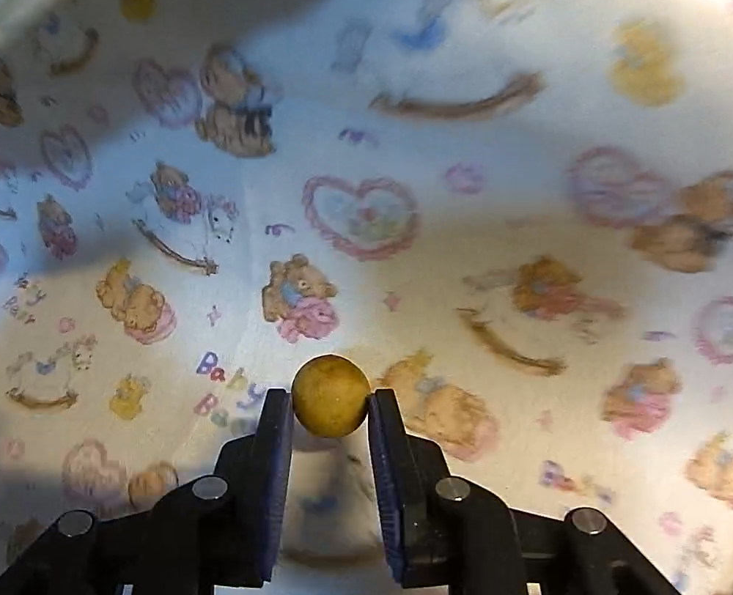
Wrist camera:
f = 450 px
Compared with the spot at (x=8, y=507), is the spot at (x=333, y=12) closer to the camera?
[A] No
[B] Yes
[B] Yes
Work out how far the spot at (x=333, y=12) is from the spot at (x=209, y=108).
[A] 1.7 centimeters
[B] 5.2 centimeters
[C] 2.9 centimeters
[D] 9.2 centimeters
[B] 5.2 centimeters
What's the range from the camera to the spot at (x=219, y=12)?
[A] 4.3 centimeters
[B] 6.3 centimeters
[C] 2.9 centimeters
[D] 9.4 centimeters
[D] 9.4 centimeters
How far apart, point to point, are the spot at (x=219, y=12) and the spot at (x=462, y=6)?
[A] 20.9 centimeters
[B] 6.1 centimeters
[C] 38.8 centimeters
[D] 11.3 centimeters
[B] 6.1 centimeters
